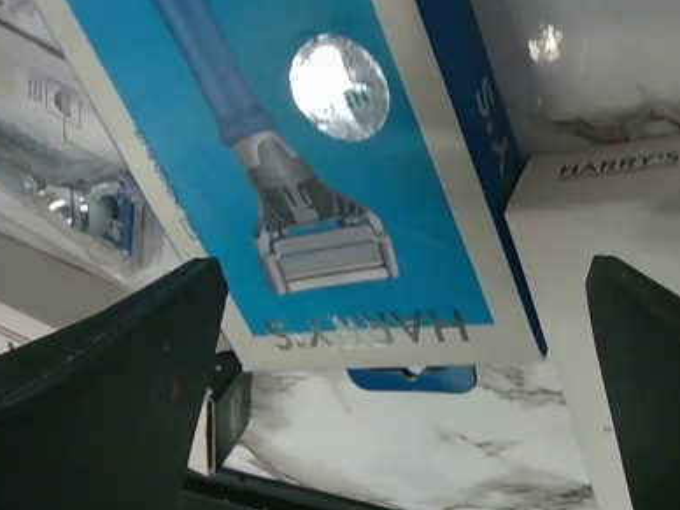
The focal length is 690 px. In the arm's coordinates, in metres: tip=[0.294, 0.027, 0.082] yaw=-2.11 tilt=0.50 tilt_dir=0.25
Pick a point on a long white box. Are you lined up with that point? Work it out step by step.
Long white box: at (637, 223)
Spot straight below the gripper: (459, 190)
Gap right in the image ~ 0.045 m
Gap up in the image ~ -0.001 m
Image right, in the arm's axes = (cos(yaw), sin(yaw)) = (cos(-2.11), sin(-2.11)) = (-0.513, -0.858)
Image up, in the arm's axes = (-sin(yaw), cos(yaw)) = (0.858, -0.513)
Move = gap right * image right + gap up * image up = 0.045 * (-0.513, -0.858) + (-0.001) * (0.858, -0.513) = (-0.024, -0.038) m
Target = tip + move = (0.294, 0.027) + (-0.024, -0.038) = (0.270, -0.011) m
Length of the move = sqrt((-0.024)**2 + (-0.038)**2) = 0.045 m
Lined up (within 0.02 m)? 0.045 >= 0.02, so no
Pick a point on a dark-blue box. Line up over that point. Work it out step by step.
Dark-blue box: at (269, 74)
Spot straight below the gripper: (459, 190)
Gap right in the image ~ -0.053 m
Gap up in the image ~ 0.026 m
Image right, in the arm's axes = (cos(yaw), sin(yaw)) = (cos(-2.11), sin(-2.11)) = (-0.513, -0.858)
Image up, in the arm's axes = (-sin(yaw), cos(yaw)) = (0.858, -0.513)
Move = gap right * image right + gap up * image up = -0.053 * (-0.513, -0.858) + 0.026 * (0.858, -0.513) = (0.049, 0.032) m
Target = tip + move = (0.294, 0.027) + (0.049, 0.032) = (0.343, 0.059) m
Length of the move = sqrt(0.049**2 + 0.032**2) = 0.059 m
Lined up already (within 0.02 m)? 0.059 >= 0.02, so no
